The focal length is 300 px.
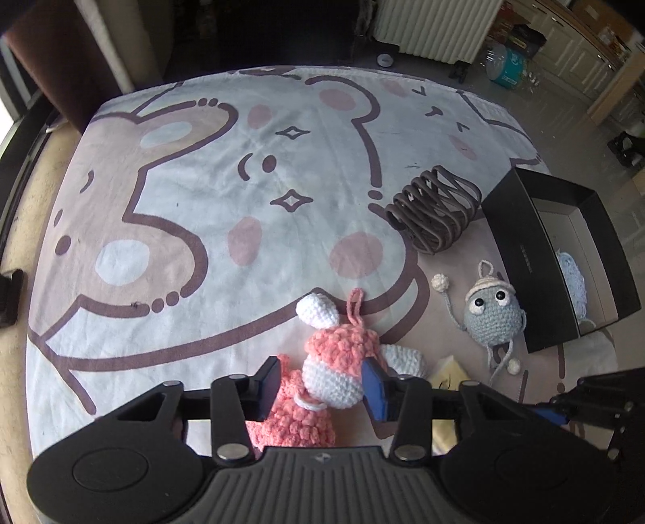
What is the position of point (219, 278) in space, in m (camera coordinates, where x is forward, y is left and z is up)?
(0.237, 0.083, 0.013)

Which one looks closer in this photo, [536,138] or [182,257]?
[182,257]

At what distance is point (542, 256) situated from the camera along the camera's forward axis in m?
0.222

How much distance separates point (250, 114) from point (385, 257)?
0.238 meters

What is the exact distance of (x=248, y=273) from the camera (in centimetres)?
24.0

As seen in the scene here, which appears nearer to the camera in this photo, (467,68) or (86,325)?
(86,325)

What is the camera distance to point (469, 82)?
754 mm

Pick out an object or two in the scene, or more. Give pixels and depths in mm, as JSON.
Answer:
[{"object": "cartoon-print mat", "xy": [202, 202], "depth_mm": 260}]

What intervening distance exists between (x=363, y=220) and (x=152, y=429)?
0.809 feet

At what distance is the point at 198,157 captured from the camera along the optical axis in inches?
10.98

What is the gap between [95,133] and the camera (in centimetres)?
28.8

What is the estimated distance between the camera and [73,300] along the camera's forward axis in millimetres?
217

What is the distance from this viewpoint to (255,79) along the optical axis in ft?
1.081

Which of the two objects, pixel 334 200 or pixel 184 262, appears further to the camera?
pixel 334 200

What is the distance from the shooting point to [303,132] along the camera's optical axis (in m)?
0.305

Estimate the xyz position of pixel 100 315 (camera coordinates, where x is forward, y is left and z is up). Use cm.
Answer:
(21.5, 19.7, -1.8)

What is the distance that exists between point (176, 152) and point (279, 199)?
5.55 inches

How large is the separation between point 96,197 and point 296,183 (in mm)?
228
